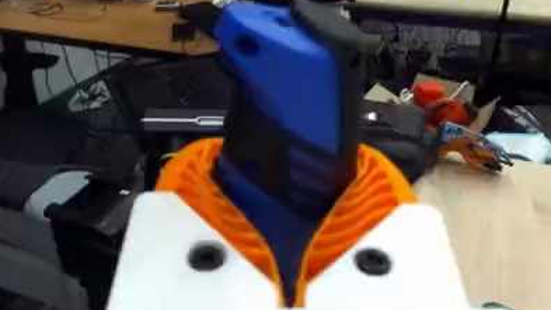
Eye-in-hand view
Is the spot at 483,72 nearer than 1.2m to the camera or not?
No
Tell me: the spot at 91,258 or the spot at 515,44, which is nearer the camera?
The spot at 91,258
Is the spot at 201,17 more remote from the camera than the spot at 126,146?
No
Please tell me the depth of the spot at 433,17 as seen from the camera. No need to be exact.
2.1m
